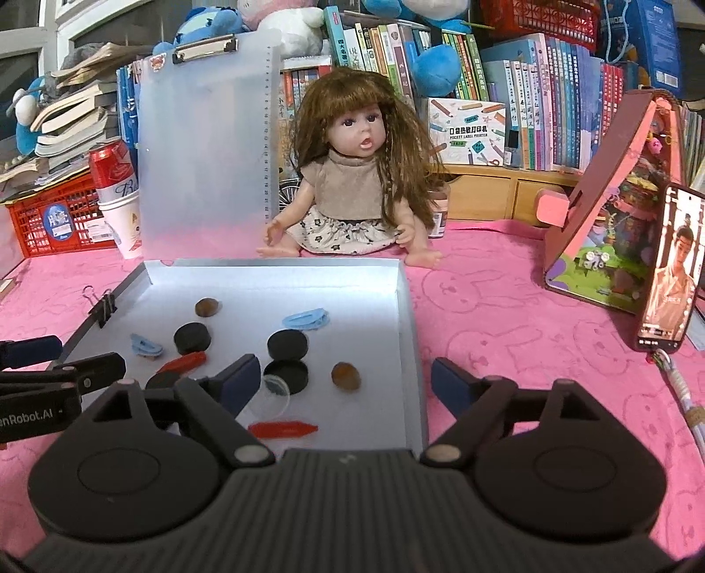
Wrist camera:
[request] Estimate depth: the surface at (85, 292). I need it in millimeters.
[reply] 345 mm
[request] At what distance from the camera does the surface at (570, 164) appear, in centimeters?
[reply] 44.3 cm
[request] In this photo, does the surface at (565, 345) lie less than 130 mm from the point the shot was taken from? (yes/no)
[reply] No
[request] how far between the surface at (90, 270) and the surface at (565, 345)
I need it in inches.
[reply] 24.6 in
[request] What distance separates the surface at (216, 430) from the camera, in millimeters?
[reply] 62 mm
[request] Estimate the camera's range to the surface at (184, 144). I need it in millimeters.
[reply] 384 mm
